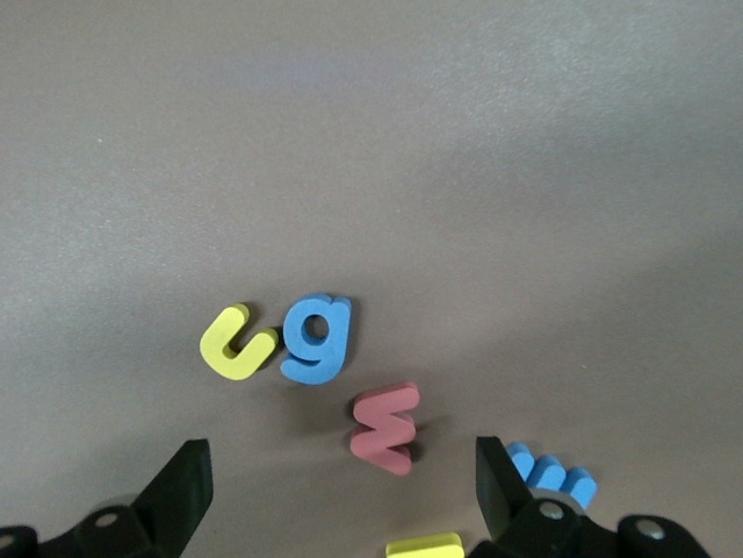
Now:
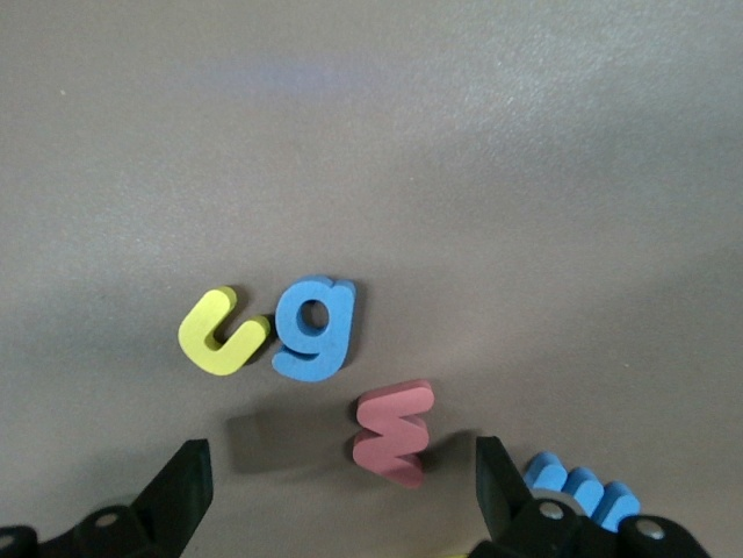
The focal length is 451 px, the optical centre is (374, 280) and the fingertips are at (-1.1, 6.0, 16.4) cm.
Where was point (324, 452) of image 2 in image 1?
[325, 444]
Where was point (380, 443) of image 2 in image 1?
[373, 436]
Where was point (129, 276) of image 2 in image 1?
[155, 295]
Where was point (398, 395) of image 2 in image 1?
[389, 395]
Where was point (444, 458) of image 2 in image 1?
[429, 448]
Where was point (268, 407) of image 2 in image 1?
[276, 406]
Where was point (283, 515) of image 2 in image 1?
[290, 501]
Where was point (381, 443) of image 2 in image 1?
[374, 436]
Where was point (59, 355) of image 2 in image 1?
[95, 363]
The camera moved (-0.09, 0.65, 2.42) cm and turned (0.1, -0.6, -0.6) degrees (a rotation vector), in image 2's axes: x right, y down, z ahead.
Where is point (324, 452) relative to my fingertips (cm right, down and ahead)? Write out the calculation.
Same point in image 1: (325, 444)
Lens distortion: small
With the camera's turn undone = (325, 444) rotated by (-0.1, 0.6, 0.6) degrees = (328, 444)
Parallax in y = 444 - 452 = -8 px, too small to triangulate
Depth by eye ≈ 15.6 cm
Right of the camera = (x - centre x) · depth / focal length = (324 - 374) · 15.6 / 451 = -1.7 cm
Down from the camera = (y - centre y) · depth / focal length = (452 - 280) · 15.6 / 451 = 5.9 cm
From the fingertips = (right, down, depth) - fingertips = (-1.7, 5.9, 15.6) - (-1.1, 6.0, 16.4) = (-0.6, -0.1, -0.8) cm
Is that point where the fingertips would close? yes
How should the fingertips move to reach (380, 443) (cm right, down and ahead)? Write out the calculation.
Same point in image 1: (373, 436)
Lens distortion: small
With the camera's turn undone = (373, 436) rotated by (-0.1, 0.6, 0.6) degrees = (376, 437)
Parallax in y = 437 - 443 = -6 px, too small to triangulate
Depth by eye ≈ 14.8 cm
Right of the camera = (x - centre x) · depth / focal length = (380 - 374) · 14.8 / 451 = 0.2 cm
Down from the camera = (y - centre y) · depth / focal length = (443 - 280) · 14.8 / 451 = 5.3 cm
From the fingertips = (right, down, depth) - fingertips = (0.2, 5.3, 14.8) - (-1.1, 6.0, 16.4) = (1.3, -0.7, -1.6) cm
Is that point where the fingertips would close? yes
